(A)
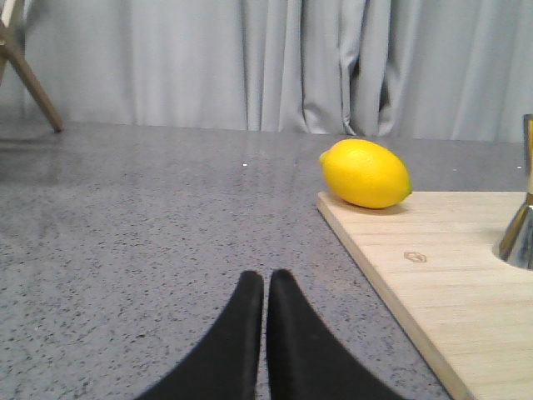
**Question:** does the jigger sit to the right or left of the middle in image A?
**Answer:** right

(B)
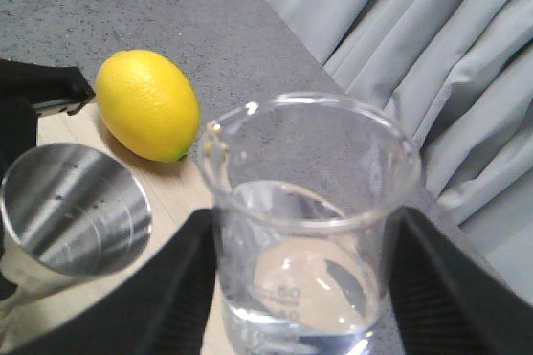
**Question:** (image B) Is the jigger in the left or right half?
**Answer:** left

